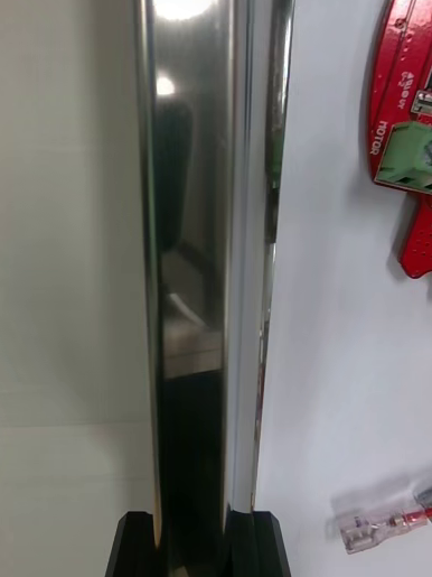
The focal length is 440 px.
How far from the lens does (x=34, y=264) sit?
0.108 m

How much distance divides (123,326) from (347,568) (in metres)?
0.121

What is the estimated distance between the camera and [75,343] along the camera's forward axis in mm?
115

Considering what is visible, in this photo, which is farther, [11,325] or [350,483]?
[350,483]

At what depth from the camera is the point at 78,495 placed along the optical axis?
0.129 metres

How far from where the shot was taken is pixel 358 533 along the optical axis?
146 millimetres

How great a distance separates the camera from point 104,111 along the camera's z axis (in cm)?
10.1

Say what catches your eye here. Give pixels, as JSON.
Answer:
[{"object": "clear plug", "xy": [391, 518]}]

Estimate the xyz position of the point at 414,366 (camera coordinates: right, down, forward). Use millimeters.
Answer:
(60, 24, 133)

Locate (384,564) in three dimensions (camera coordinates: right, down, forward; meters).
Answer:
(0.061, 0.099, 0.155)

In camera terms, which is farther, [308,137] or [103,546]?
[103,546]

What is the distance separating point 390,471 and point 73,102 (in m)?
0.142

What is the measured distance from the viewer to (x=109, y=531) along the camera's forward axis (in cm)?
13.4

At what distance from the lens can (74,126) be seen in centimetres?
10.1

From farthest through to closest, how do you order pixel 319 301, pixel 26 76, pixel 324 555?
pixel 324 555
pixel 319 301
pixel 26 76

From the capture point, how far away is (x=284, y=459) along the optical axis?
0.460ft

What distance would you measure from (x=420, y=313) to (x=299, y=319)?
3.5 centimetres

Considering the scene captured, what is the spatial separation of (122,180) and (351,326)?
0.074 m
